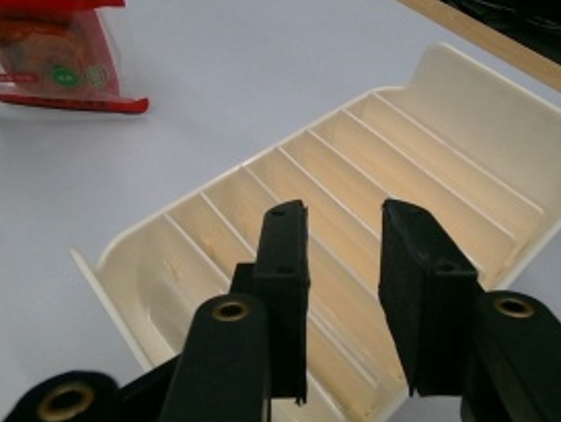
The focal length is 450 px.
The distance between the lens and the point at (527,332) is 6.1 centimetres.
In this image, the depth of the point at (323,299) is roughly 23.0 centimetres.
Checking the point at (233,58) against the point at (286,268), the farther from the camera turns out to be the point at (233,58).
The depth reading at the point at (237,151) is 32.8 centimetres.
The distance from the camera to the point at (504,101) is 24.6 centimetres.
